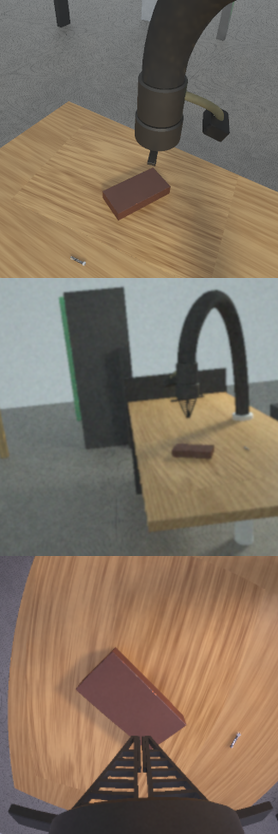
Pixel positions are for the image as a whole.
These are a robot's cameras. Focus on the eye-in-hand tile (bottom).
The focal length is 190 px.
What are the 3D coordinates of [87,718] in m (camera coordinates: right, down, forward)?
(-0.075, 0.034, 0.268)

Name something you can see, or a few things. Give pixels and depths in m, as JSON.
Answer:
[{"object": "box", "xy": [130, 699], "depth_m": 0.224}]

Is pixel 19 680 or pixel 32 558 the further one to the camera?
pixel 32 558

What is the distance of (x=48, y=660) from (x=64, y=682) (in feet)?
0.123

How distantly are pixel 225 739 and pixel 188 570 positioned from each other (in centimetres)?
25.7

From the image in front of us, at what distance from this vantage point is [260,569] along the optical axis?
170 millimetres

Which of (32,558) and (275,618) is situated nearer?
(275,618)

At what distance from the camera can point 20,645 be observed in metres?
0.220

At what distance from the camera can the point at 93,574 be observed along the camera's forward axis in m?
0.182

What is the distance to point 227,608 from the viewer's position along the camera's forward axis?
0.197m

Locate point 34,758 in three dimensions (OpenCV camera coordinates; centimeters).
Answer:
(-20.2, 12.6, 31.5)

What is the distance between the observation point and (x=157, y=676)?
9.40 inches

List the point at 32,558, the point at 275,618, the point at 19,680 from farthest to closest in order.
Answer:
1. the point at 32,558
2. the point at 19,680
3. the point at 275,618

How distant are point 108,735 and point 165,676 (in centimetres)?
12.5

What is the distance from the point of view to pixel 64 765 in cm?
31.8

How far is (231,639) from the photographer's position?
0.215 m

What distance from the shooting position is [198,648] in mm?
221

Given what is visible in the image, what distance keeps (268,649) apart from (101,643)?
22.7 centimetres
